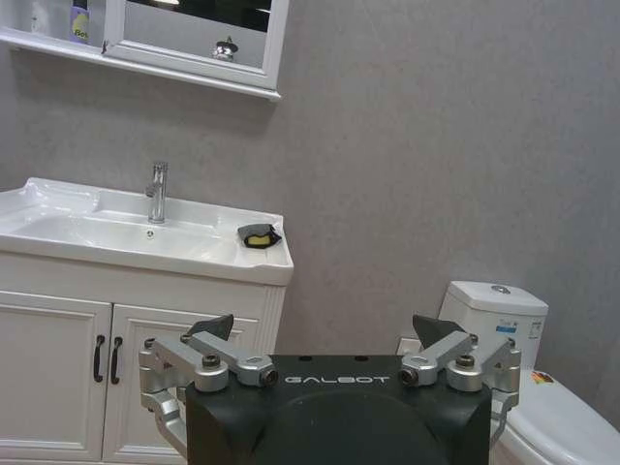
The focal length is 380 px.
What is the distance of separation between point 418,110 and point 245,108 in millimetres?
553

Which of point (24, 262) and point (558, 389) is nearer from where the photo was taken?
point (24, 262)

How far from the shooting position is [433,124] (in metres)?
1.22

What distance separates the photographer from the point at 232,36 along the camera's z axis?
104.0cm

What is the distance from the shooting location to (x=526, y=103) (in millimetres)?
1228

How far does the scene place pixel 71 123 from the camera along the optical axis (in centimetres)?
111.2

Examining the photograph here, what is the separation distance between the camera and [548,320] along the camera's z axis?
1.45 meters

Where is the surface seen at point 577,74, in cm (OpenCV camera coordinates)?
(90.1, -53.3, 122.2)

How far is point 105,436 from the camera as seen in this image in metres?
0.90

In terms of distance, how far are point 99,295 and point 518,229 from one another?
52.55 inches

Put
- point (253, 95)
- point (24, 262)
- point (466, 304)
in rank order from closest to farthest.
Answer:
1. point (24, 262)
2. point (253, 95)
3. point (466, 304)

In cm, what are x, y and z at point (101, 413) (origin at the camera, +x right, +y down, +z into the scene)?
(-48.2, 42.2, 87.9)

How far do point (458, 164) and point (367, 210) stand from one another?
34.3cm

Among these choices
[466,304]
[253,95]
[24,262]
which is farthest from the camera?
[466,304]

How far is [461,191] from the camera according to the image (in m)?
1.28

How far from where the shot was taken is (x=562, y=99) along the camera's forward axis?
123.6 cm

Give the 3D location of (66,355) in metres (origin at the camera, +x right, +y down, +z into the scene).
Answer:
(-0.531, 0.267, 0.827)

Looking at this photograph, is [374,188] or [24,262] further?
[374,188]

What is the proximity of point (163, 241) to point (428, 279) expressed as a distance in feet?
3.00

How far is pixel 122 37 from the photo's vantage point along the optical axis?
0.97 m

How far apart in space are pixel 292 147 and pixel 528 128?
799 mm

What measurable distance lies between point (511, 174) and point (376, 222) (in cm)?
49.4
